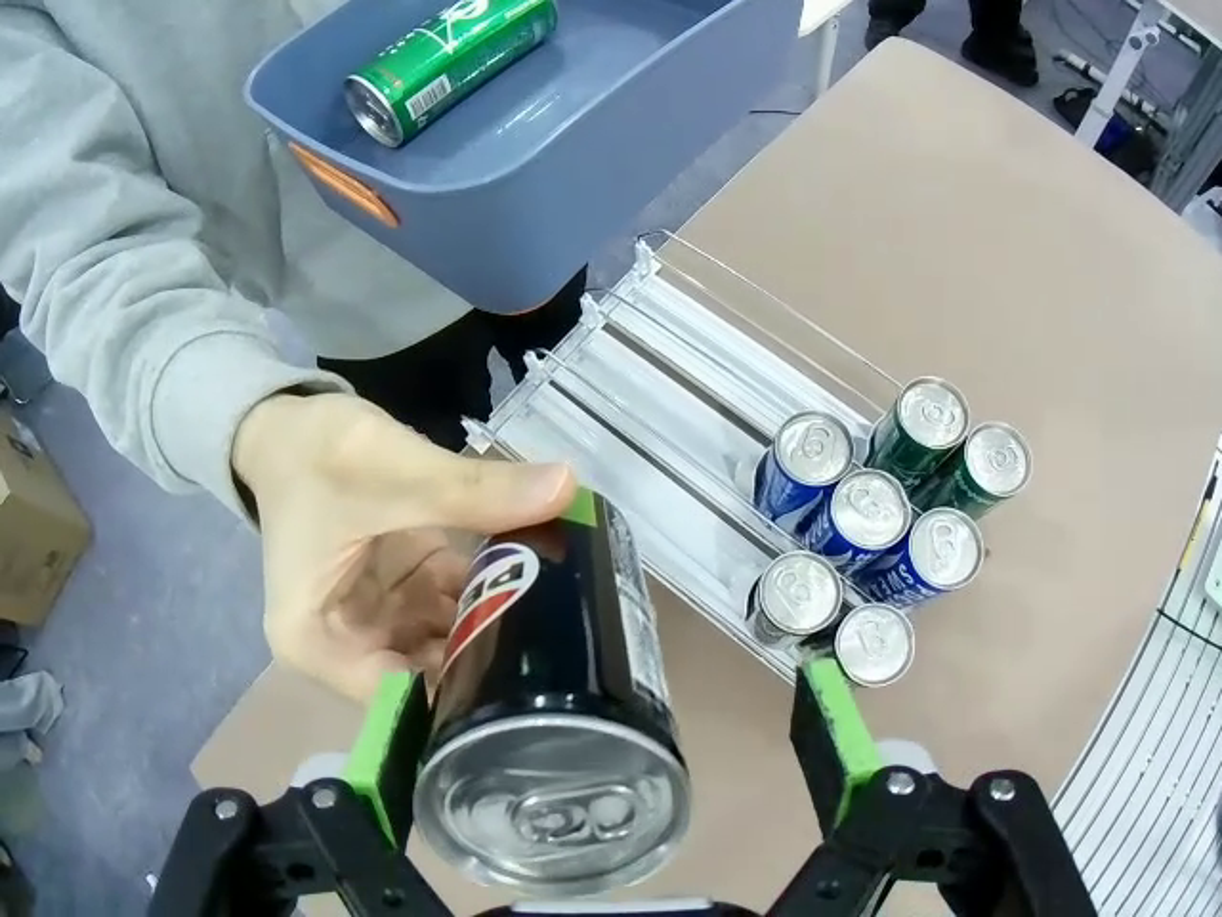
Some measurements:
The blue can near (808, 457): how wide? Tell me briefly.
Best guess: 4.7 cm.

